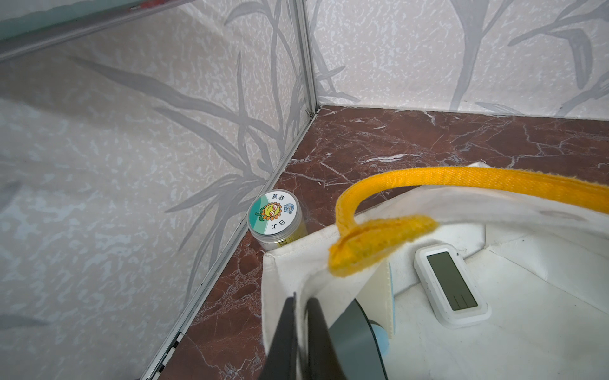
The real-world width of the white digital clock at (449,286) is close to 6.2 cm.
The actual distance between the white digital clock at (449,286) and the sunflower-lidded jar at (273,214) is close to 24.6 cm.
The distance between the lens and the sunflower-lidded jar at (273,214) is 31.7 cm.
